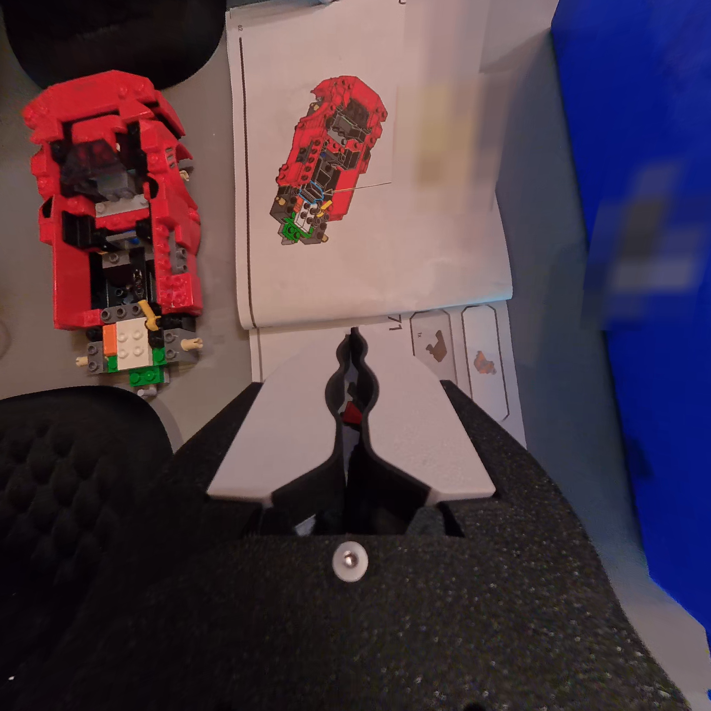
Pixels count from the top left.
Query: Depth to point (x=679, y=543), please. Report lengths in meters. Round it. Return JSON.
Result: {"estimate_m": 0.10}
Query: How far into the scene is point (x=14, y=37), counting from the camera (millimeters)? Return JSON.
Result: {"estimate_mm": 165}
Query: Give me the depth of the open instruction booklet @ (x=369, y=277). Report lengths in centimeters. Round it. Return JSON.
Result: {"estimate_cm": 15}
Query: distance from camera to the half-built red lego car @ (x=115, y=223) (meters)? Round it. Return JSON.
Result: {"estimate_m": 0.15}
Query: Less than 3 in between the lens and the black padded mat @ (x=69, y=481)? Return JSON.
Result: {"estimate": false}
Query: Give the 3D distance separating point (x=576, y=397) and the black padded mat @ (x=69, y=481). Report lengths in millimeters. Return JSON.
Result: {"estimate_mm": 232}
